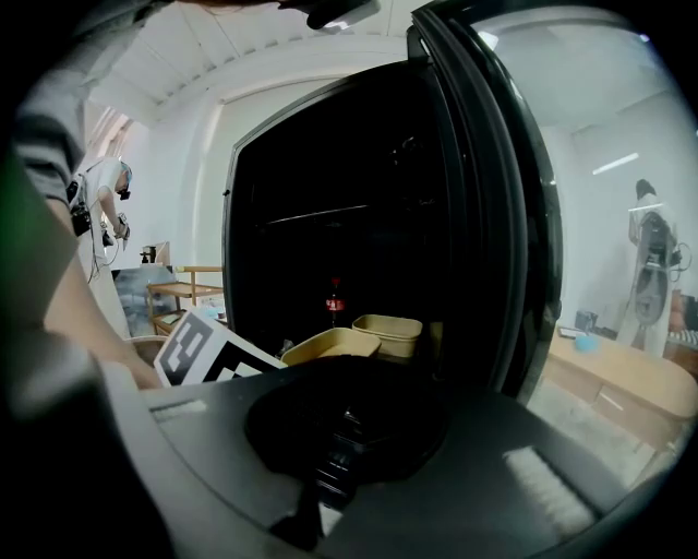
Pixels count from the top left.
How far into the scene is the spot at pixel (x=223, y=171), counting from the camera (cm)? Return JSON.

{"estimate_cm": 108.6}

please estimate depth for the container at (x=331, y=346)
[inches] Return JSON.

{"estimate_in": 13.1}

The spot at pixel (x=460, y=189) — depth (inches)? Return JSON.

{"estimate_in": 4.0}

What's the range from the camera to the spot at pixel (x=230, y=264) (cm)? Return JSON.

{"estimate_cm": 25.2}

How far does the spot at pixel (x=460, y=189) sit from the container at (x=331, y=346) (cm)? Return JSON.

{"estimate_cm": 34.0}

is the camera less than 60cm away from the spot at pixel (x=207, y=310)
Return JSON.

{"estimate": false}

